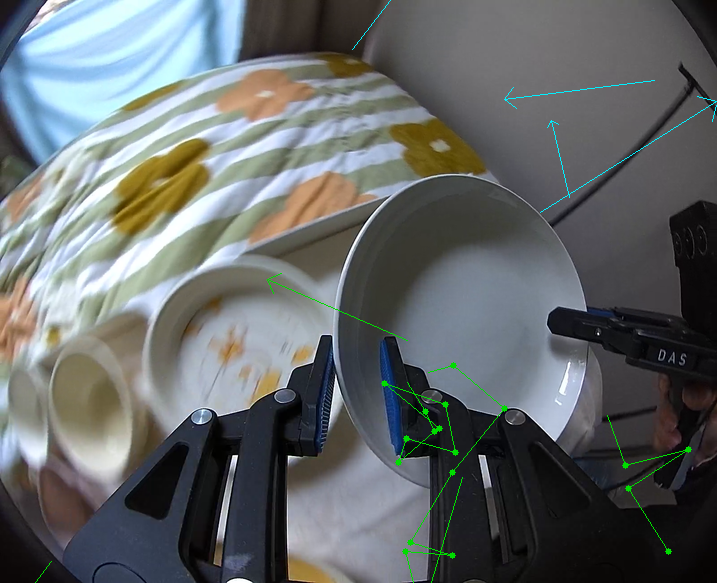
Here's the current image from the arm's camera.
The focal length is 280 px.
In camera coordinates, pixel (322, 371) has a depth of 94 mm.
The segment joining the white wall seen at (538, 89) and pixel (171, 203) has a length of 877 mm.
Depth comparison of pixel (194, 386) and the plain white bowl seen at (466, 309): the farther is pixel (194, 386).
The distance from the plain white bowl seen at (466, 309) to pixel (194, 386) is 205 mm.
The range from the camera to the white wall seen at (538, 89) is 462 mm.
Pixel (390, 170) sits 565 mm from the camera.
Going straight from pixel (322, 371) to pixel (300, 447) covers 32 mm.
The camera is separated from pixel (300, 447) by 66 mm.
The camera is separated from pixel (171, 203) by 429 mm.
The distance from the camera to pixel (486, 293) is 155 mm.
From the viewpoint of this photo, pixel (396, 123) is 654 mm away.
